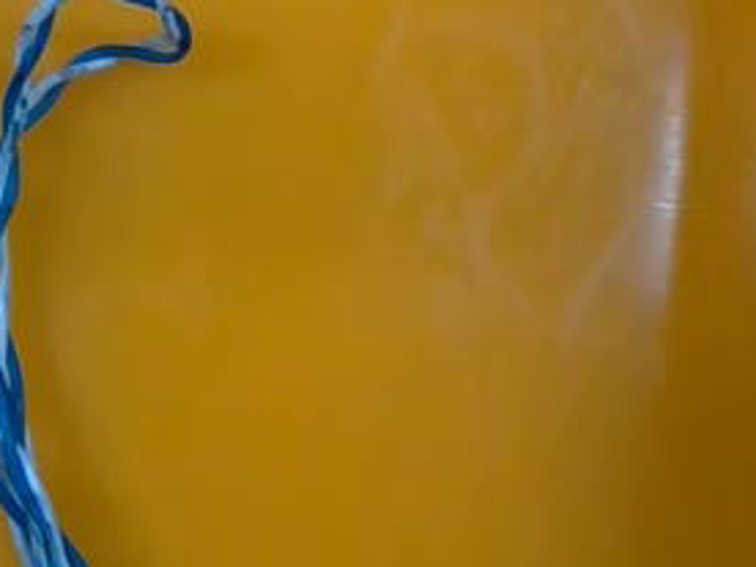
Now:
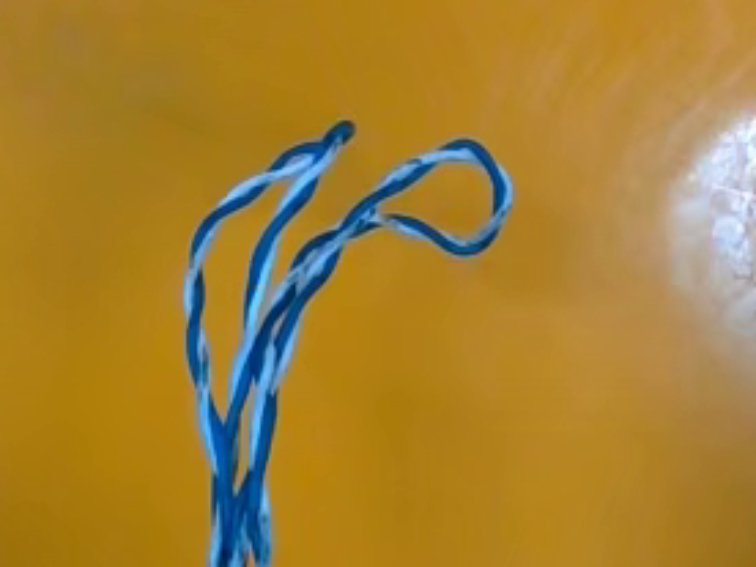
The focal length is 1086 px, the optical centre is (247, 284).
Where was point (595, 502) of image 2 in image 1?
[296, 534]
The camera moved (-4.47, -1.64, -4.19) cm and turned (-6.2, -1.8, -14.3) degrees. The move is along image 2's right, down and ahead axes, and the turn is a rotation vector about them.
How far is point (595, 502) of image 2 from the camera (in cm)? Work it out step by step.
Match in image 1: (296, 534)
Lens distortion: small
Corrected for the turn = (296, 534) rotated by (6.2, 1.8, 14.3) degrees = (281, 423)
Shift in x = 281 - 595 = -314 px
Pixels from centre = 281 - 247 = 34 px
Depth = (focal length × move right - pixels from centre × move ahead) / shift = (1086 × (-4.47) - 34 × (-4.19)) / (-314) = (-4854.42 - (-142.46)) / (-314) = -4711.96 / (-314) = 15.0 cm
